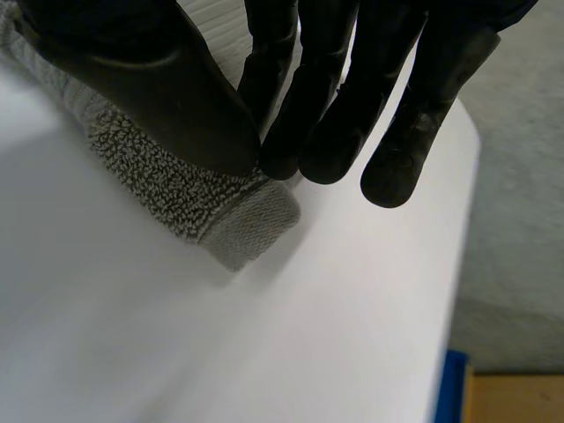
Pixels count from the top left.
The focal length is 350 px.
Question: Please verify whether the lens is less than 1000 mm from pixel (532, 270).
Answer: yes

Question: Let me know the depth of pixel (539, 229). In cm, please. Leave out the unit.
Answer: 60.9

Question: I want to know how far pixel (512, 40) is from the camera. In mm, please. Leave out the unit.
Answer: 494

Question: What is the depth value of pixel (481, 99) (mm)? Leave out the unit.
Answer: 549

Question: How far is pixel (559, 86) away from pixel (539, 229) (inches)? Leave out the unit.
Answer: 9.8

